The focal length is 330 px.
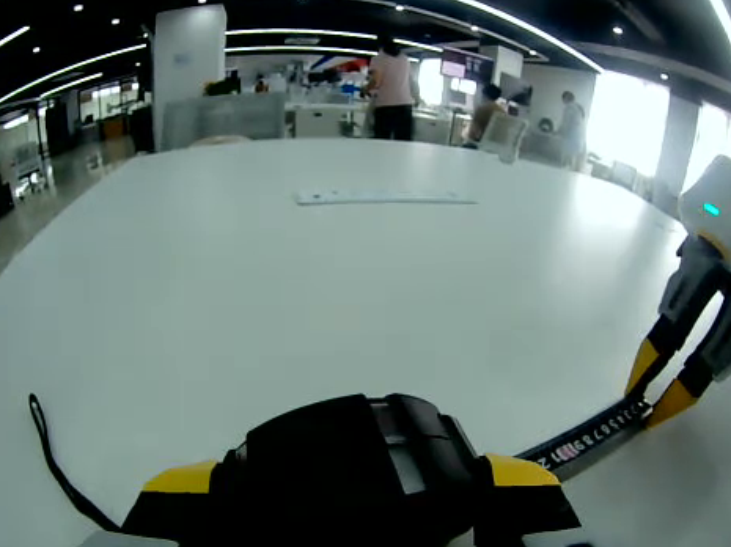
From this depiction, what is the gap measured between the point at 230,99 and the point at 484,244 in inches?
41.45

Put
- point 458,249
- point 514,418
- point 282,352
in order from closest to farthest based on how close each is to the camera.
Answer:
point 514,418 → point 282,352 → point 458,249

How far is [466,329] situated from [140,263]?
31.7 cm

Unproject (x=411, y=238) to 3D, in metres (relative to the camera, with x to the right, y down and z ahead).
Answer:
(0.052, -0.041, 0.382)

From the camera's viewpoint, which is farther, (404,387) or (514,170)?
(514,170)

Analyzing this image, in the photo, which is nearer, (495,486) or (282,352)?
(495,486)

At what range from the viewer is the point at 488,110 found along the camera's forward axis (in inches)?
108.75

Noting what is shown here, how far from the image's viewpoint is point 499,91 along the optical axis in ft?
9.277

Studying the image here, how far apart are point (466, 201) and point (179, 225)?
43.5 centimetres

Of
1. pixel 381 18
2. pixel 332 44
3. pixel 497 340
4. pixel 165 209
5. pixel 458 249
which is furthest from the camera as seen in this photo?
pixel 332 44

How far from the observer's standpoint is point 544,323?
26.4cm

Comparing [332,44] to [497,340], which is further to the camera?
[332,44]

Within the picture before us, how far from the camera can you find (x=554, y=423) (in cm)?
17.2

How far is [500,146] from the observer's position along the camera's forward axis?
285.1cm

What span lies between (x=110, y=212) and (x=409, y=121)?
2.926m

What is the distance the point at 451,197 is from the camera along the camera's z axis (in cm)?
54.6

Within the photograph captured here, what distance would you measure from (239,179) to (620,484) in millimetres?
632

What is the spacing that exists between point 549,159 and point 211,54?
16.562 ft

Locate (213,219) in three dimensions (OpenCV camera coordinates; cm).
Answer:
(-19.1, -7.1, 38.9)

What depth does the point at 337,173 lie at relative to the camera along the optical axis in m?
0.604

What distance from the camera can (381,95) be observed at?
2.738 meters

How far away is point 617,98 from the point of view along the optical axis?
3763 millimetres

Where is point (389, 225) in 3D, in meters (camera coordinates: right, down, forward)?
(0.029, -0.059, 0.408)
